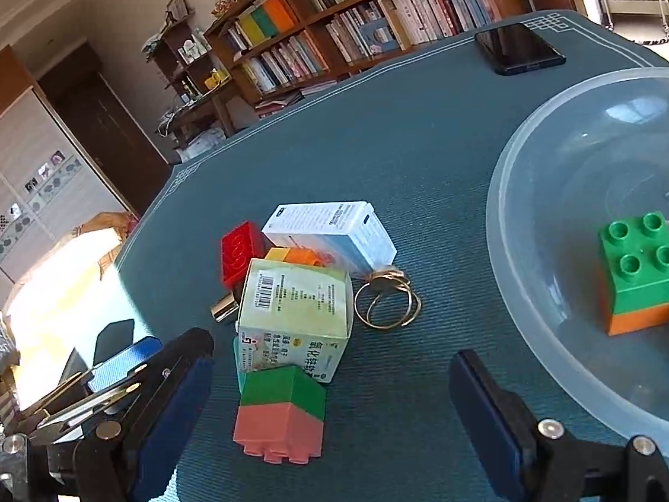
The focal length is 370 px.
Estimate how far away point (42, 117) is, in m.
2.60
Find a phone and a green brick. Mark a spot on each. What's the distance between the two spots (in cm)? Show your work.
Phone: at (512, 48), depth ≈ 32.0 cm
Green brick: at (284, 384), depth ≈ 16.2 cm
Gap across the image ≈ 36.8 cm
Depth gap = 32.0 - 16.2 = 15.8 cm
Total distance = √(gap across the image² + depth gap²) = √(36.8² + 15.8²) = 40.0 cm
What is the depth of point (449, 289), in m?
0.18
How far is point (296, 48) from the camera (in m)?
1.51
